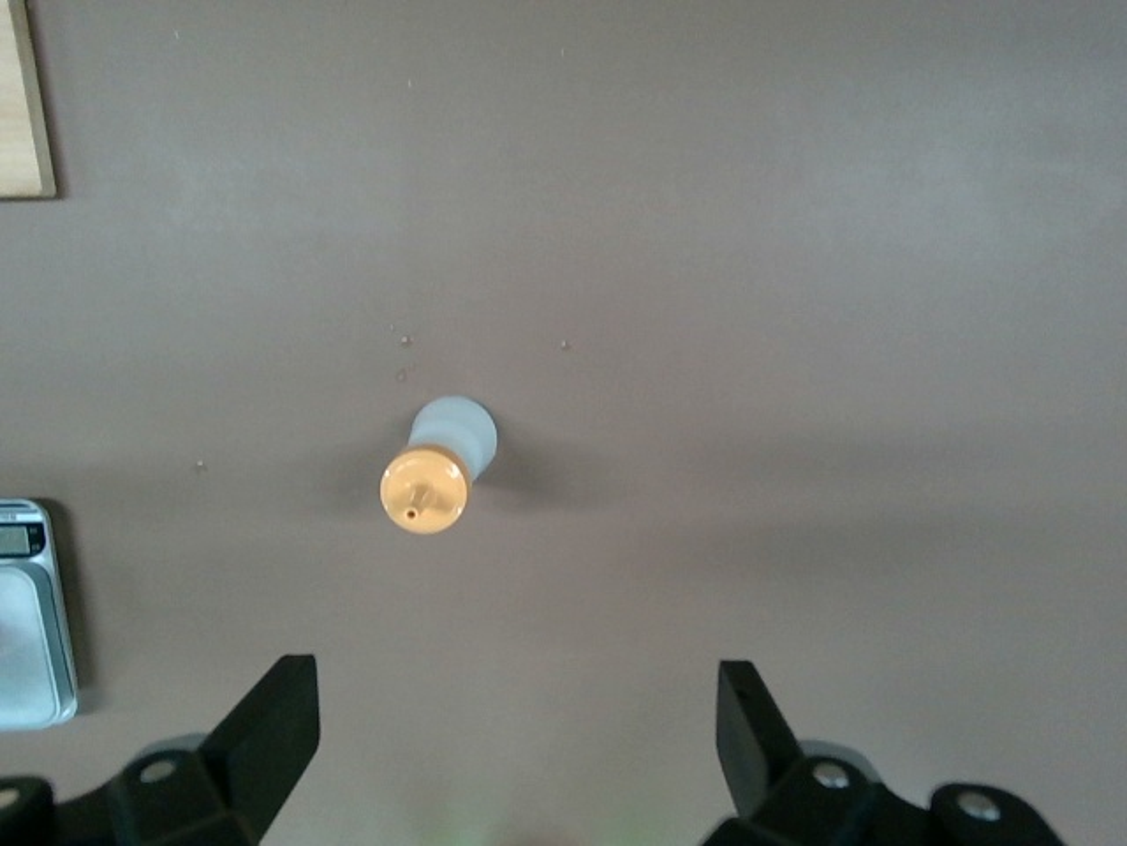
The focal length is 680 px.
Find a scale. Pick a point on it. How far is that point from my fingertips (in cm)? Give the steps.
Where the fingertips would meet: at (523, 674), depth: about 16.4 cm
Scale: at (37, 660), depth: about 56.6 cm
Forward = object depth - fingertip depth = 56.6 - 16.4 = 40.2 cm
Right of the fingertips: about -43.4 cm
Down from the fingertips: about 13.6 cm
Total distance = sqrt(forward^2 + right^2 + down^2) = sqrt(40.2^2 + (-43.4)^2 + 13.6^2) = 60.7 cm
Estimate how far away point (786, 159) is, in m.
0.53
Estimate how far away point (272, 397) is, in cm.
56.3
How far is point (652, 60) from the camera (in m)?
0.52
